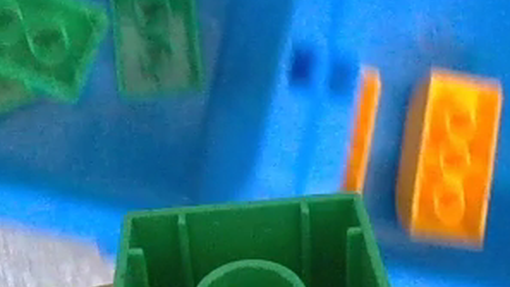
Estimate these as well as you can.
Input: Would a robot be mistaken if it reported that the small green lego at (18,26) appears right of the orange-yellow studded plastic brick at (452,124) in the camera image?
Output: Yes.
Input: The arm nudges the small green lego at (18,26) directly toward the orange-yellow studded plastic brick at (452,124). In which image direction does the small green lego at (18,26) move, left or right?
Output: Right.
